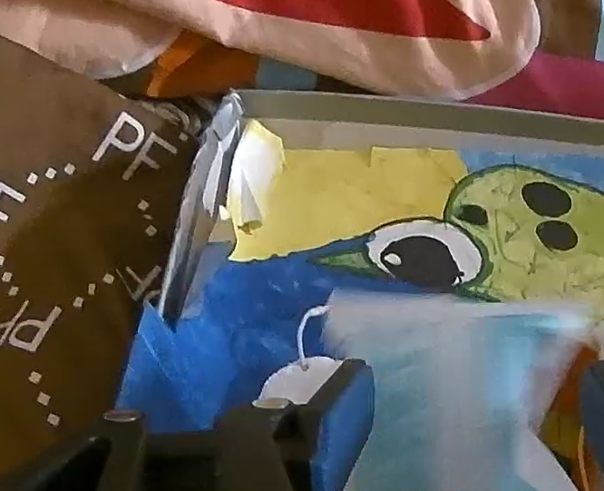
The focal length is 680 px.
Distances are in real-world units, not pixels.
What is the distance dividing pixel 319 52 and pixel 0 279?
0.182 m

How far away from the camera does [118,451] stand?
9.0cm

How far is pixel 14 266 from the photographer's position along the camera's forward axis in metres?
0.283

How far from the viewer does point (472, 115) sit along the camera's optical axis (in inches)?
13.00

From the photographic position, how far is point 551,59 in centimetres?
31.1

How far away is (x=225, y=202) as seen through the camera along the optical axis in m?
0.293

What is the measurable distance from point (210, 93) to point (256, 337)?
131 millimetres

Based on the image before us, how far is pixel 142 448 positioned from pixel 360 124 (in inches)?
10.41

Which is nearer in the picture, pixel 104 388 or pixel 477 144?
pixel 104 388

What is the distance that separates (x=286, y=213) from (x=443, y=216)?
0.074 meters

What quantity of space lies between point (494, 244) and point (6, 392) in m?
0.223

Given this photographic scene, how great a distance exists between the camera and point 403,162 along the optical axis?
33.7 cm

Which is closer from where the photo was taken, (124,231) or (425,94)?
(124,231)

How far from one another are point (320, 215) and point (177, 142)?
7.8cm

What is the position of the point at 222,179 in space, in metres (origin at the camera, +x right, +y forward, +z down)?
(-0.036, 0.300, -0.029)

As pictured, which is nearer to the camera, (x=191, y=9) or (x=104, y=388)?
(x=104, y=388)

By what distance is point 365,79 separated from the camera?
32.4 cm

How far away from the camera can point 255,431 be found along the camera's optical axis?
0.312 ft

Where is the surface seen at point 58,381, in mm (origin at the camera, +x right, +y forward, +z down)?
(-95, 244, 51)

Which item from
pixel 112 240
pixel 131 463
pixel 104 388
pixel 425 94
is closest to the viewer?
pixel 131 463

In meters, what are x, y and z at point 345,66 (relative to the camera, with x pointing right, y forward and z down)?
(0.020, 0.321, -0.086)

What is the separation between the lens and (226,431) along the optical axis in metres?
0.096

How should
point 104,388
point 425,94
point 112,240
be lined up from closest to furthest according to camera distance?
point 104,388
point 112,240
point 425,94
